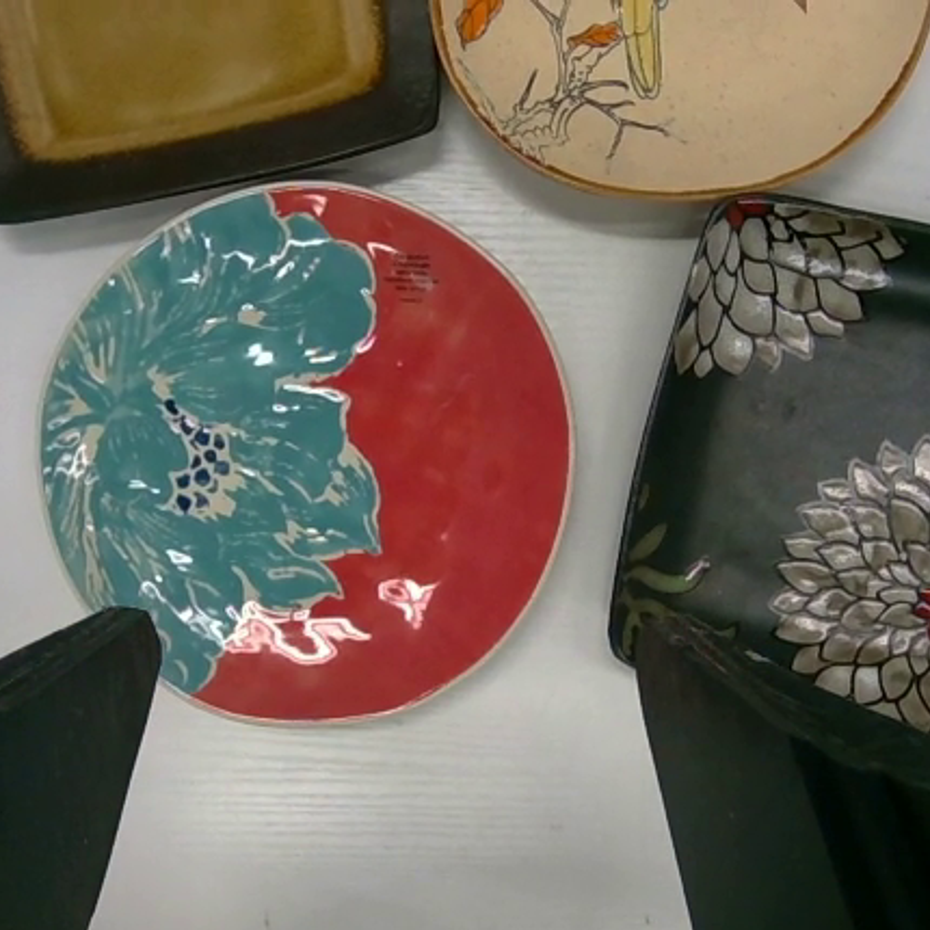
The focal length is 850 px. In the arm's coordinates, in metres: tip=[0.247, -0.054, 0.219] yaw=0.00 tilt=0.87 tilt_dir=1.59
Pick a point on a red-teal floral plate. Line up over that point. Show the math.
Red-teal floral plate: at (392, 433)
Where the gripper would land: (419, 568)
Error right in the image ≈ -0.011 m
Error up in the image ≈ 0.055 m
Image right, in the arm's axes = (cos(yaw), sin(yaw)) = (cos(0.00), sin(0.00)) = (1.000, 0.000)
Image up, in the arm's axes = (-sin(yaw), cos(yaw)) = (0.000, 1.000)
Move = error right × image right + error up × image up = -0.011 × (1.000, 0.000) + 0.055 × (0.000, 1.000) = (-0.011, 0.055) m
Target = tip + move = (0.247, -0.054) + (-0.011, 0.055) = (0.236, 0.001) m
Length of the move = √((-0.011)² + 0.055²) = 0.056 m
Lined up already (within 0.02 m)? 0.056 ≥ 0.02, so no
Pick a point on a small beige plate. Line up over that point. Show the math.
Small beige plate: at (714, 89)
Where the gripper would land: (419, 568)
Error right in the image ≈ 0.117 m
Error up in the image ≈ 0.193 m
Image right, in the arm's axes = (cos(yaw), sin(yaw)) = (cos(0.00), sin(0.00)) = (1.000, 0.000)
Image up, in the arm's axes = (-sin(yaw), cos(yaw)) = (0.000, 1.000)
Move = error right × image right + error up × image up = 0.117 × (1.000, 0.000) + 0.193 × (0.000, 1.000) = (0.117, 0.193) m
Target = tip + move = (0.247, -0.054) + (0.117, 0.193) = (0.364, 0.139) m
Length of the move = √(0.117² + 0.193²) = 0.226 m
Lined up already (within 0.02 m)? 0.226 ≥ 0.02, so no
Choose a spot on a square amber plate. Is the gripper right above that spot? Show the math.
Square amber plate: at (176, 74)
Where the gripper would land: (419, 568)
Error right in the image ≈ -0.101 m
Error up in the image ≈ 0.202 m
Image right, in the arm's axes = (cos(yaw), sin(yaw)) = (cos(0.00), sin(0.00)) = (1.000, 0.000)
Image up, in the arm's axes = (-sin(yaw), cos(yaw)) = (0.000, 1.000)
Move = error right × image right + error up × image up = -0.101 × (1.000, 0.000) + 0.202 × (0.000, 1.000) = (-0.101, 0.202) m
Target = tip + move = (0.247, -0.054) + (-0.101, 0.202) = (0.146, 0.148) m
Length of the move = √((-0.101)² + 0.202²) = 0.226 m
Lined up (within 0.02 m)? 0.226 ≥ 0.02, so no
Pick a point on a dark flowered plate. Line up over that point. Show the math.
Dark flowered plate: at (887, 498)
Where the gripper would land: (419, 568)
Error right in the image ≈ 0.191 m
Error up in the image ≈ 0.030 m
Image right, in the arm's axes = (cos(yaw), sin(yaw)) = (cos(0.00), sin(0.00)) = (1.000, 0.000)
Image up, in the arm's axes = (-sin(yaw), cos(yaw)) = (0.000, 1.000)
Move = error right × image right + error up × image up = 0.191 × (1.000, 0.000) + 0.030 × (0.000, 1.000) = (0.191, 0.030) m
Target = tip + move = (0.247, -0.054) + (0.191, 0.030) = (0.438, -0.024) m
Length of the move = √(0.191² + 0.030²) = 0.193 m
Lined up already (within 0.02 m)? 0.193 ≥ 0.02, so no
